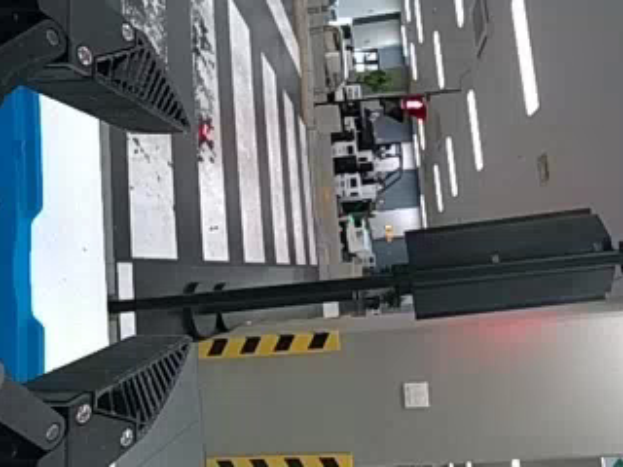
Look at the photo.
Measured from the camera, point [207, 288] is 262 centimetres away.
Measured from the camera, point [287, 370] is 230 centimetres away.
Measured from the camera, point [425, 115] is 670 centimetres away.
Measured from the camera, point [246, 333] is 250 centimetres away.
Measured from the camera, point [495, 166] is 506 centimetres away.
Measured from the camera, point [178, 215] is 236 centimetres away.
